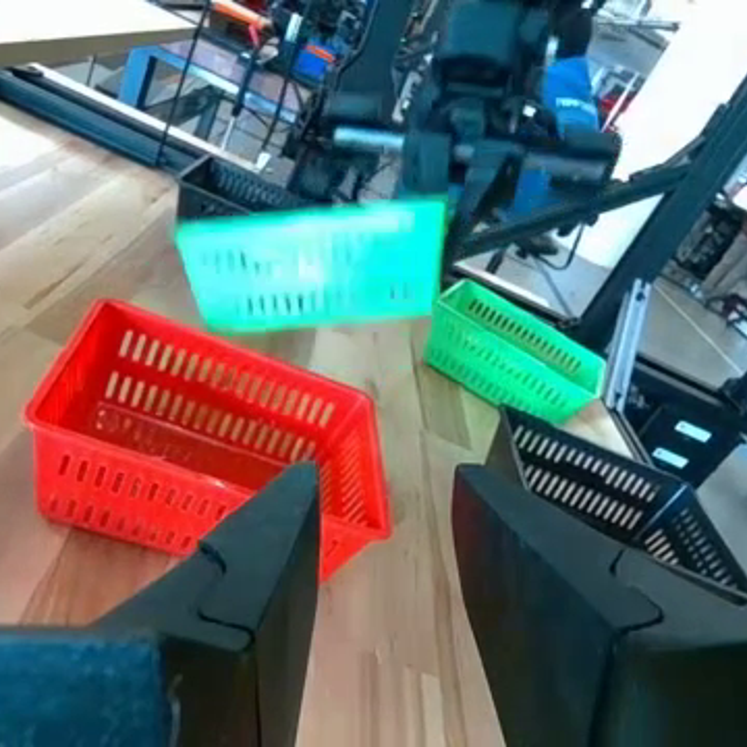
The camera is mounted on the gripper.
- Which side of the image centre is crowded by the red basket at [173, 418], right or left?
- left
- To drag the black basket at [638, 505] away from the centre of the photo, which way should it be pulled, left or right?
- right
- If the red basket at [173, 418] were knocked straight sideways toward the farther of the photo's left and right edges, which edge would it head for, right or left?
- right
